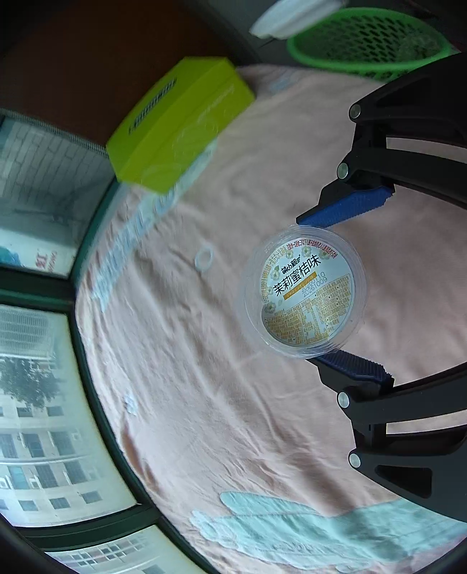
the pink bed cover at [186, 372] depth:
23 centimetres.
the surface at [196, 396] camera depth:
22 centimetres.
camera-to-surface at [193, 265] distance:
24 centimetres.
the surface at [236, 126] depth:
24 centimetres.
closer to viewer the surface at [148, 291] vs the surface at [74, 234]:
The surface at [148, 291].
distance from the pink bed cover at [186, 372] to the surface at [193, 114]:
31 centimetres.
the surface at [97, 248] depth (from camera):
43 centimetres.
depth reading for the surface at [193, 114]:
21 centimetres.
